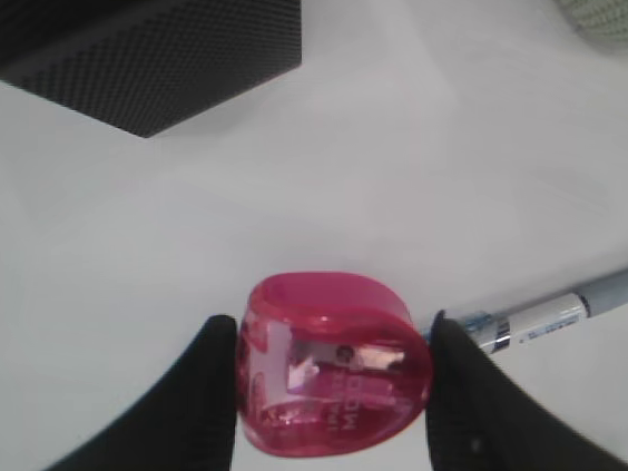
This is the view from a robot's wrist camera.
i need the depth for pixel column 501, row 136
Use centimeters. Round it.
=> Maybe 22 cm.
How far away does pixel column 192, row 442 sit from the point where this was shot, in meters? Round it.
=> Roughly 0.08 m from the viewpoint.
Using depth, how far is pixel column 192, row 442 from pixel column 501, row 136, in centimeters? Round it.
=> I'd say 18 cm.
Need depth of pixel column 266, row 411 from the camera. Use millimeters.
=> 109 mm, roughly.
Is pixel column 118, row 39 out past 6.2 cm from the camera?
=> yes
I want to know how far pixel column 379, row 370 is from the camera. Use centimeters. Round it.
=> Roughly 11 cm from the viewpoint.
